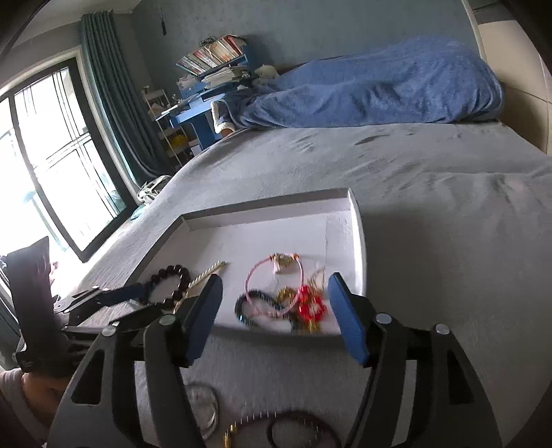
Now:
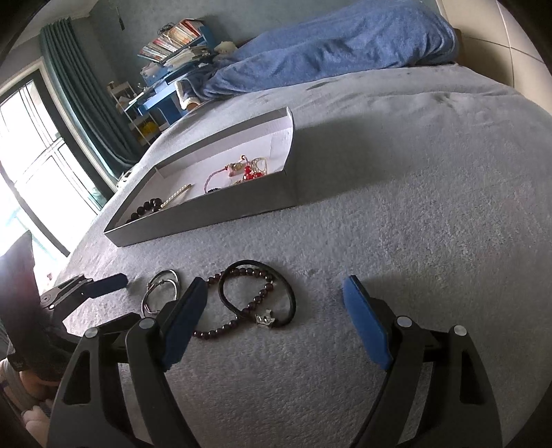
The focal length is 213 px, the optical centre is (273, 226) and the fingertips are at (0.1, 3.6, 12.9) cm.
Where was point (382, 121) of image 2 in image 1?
[448, 221]
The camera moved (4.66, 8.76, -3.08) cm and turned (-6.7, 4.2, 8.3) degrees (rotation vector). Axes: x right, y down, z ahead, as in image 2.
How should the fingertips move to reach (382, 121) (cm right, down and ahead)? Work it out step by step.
In image 1: (448, 221)
Lens distortion: too large to triangulate
Estimated depth ≈ 24.0 cm
Right of the camera ≈ 15.0 cm
Down from the camera ≈ -14.6 cm
From the fingertips = (right, down, depth) - fingertips = (15.0, -14.6, 24.0) - (0.1, 3.6, 12.9) = (14.9, -18.2, 11.1) cm
Between the fingers? no
